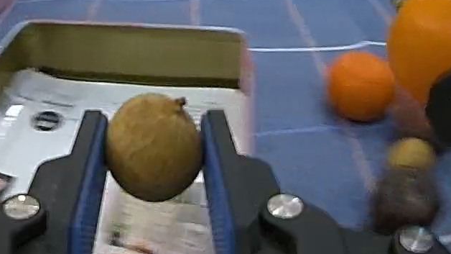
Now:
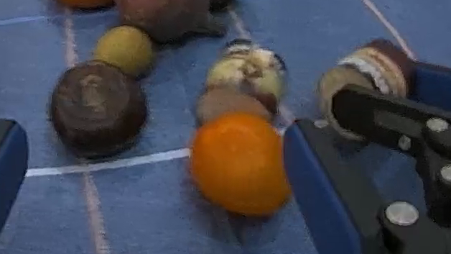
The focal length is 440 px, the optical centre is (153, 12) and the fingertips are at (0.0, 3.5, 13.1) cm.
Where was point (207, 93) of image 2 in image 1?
out of view
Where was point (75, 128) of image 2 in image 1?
[403, 218]
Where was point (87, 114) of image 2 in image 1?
[410, 208]
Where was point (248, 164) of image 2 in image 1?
out of view
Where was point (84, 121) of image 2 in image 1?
[409, 213]
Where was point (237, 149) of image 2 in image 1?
out of view
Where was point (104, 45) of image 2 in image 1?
[398, 153]
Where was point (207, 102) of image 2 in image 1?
out of view
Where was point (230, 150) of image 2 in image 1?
out of view
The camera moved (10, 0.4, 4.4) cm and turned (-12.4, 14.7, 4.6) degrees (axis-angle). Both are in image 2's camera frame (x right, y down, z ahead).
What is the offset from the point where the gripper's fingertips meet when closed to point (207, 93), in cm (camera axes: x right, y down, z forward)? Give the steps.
In image 1: out of view, so can't triangulate
Estimated depth ≈ 16.7 cm
Right of the camera = (x - centre x) · depth / focal length = (207 - 153) · 16.7 / 440 = 2.0 cm
Down from the camera = (y - centre y) · depth / focal length = (93 - 12) · 16.7 / 440 = 3.1 cm
From the fingertips = (right, down, depth) - fingertips = (2.0, 3.1, 16.7) - (0.0, 3.5, 13.1) = (2.0, -0.4, 3.6) cm
Between the fingers? no
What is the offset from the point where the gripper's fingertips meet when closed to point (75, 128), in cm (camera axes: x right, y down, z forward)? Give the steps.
In image 1: (403, 218)
Lens distortion: too large to triangulate
Estimated depth ≈ 15.7 cm
Right of the camera ≈ -2.9 cm
Down from the camera ≈ 4.3 cm
From the fingertips = (right, down, depth) - fingertips = (-2.9, 4.3, 15.7) - (0.0, 3.5, 13.1) = (-2.9, 0.8, 2.6) cm
Between the fingers? no
